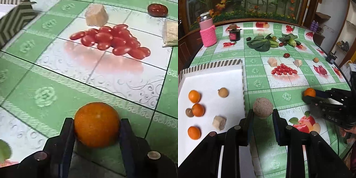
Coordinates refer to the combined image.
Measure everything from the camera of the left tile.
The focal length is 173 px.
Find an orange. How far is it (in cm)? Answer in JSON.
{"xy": [97, 125], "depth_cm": 11.0}
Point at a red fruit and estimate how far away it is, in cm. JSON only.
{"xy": [157, 9], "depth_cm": 20.9}
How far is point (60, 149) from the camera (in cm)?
8.5
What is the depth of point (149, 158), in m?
0.073
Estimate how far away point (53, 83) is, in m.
0.167
